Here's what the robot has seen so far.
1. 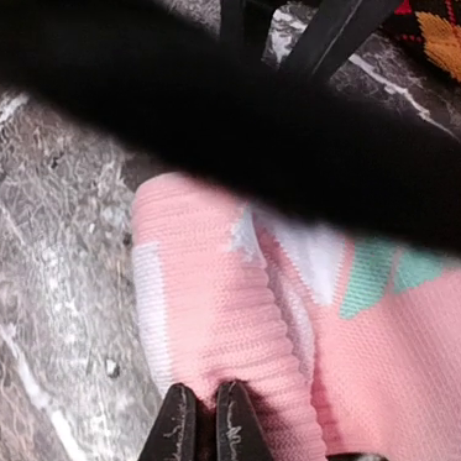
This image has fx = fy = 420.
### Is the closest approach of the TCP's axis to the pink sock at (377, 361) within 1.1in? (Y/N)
N

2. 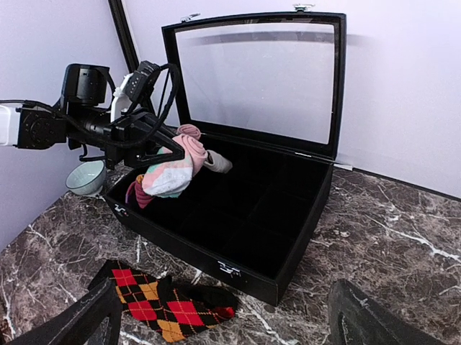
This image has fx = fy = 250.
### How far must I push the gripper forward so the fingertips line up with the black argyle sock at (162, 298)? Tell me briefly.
Still 5.3in.

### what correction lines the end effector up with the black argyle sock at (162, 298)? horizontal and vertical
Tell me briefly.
3.3in to the left and 7.8in down, then it's aligned.

